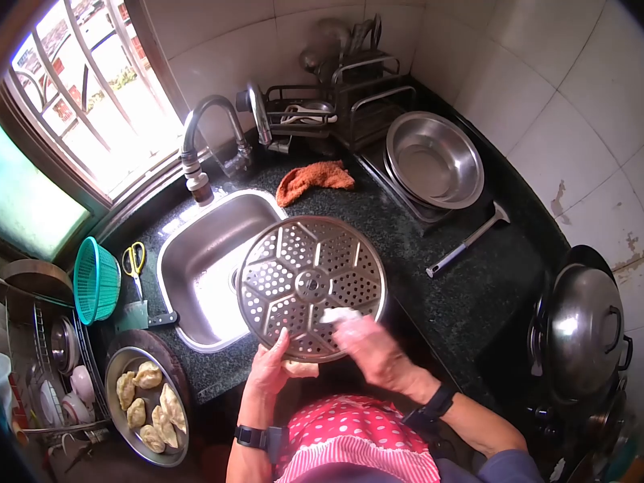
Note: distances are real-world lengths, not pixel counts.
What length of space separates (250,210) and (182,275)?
0.296m

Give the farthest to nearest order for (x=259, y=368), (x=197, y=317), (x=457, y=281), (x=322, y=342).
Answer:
(x=197, y=317), (x=457, y=281), (x=322, y=342), (x=259, y=368)

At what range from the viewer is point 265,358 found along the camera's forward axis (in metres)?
0.366

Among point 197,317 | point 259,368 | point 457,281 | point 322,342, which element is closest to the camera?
point 259,368

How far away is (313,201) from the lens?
2.048 ft

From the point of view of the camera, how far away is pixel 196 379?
468mm

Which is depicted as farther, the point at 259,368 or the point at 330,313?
the point at 330,313

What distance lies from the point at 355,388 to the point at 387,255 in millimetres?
676

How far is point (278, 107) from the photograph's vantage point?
536 millimetres

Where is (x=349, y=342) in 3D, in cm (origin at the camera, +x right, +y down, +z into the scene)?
(4.3, 16.2, 37.6)

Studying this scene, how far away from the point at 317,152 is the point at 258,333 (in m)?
0.514

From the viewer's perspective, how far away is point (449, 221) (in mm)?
630

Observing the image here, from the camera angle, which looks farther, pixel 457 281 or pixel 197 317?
pixel 197 317

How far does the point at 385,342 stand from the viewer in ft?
1.220

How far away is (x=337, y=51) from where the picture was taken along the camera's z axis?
485 mm

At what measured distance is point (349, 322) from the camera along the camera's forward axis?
0.403 meters

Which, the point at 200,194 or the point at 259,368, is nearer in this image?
the point at 259,368

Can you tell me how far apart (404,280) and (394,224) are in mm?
144

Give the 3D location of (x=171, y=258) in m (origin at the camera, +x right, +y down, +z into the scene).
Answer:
(-0.440, 0.044, 0.626)

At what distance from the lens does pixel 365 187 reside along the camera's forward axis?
25.14 inches

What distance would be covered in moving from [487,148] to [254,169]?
2.460 feet

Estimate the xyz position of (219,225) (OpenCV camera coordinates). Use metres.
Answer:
(-0.314, -0.050, 0.713)

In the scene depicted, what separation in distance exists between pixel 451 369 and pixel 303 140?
0.725 m
